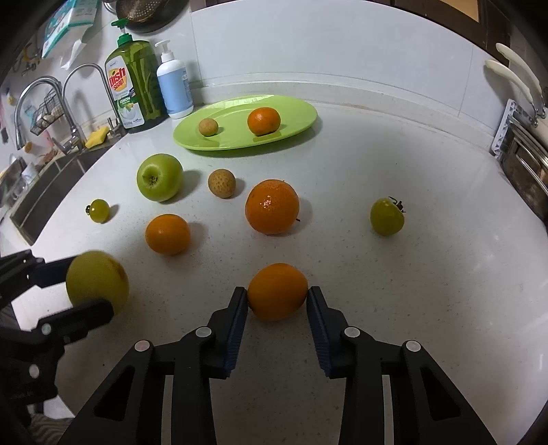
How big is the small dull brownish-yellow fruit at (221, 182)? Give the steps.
Actual span ≈ 2.7 cm
Edges: (221, 168), (221, 198)
Apparent span = 198 - 168 = 30 px
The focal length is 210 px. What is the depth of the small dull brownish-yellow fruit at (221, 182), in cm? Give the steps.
Distance = focal length × actual span / apparent span = 210 × 2.7 / 30 = 18.9 cm
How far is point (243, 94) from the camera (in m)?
0.379
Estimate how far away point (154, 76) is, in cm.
29.6
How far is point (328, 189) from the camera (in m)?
0.196
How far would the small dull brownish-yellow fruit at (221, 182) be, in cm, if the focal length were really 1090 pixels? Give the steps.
Distance = focal length × actual span / apparent span = 1090 × 2.7 / 30 = 98.1 cm
